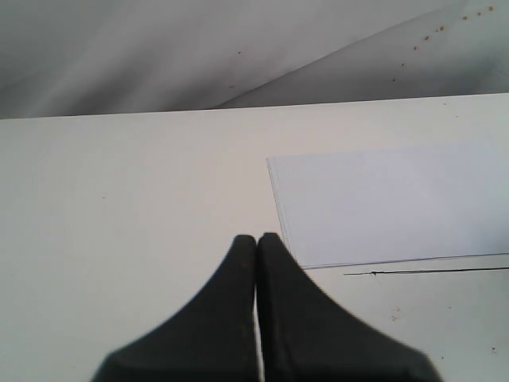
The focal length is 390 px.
The left/right displacement of the paper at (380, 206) relative to the tool tip is 142 mm to the right.
The remaining forward travel before the fingers are even with the paper is 301 mm.
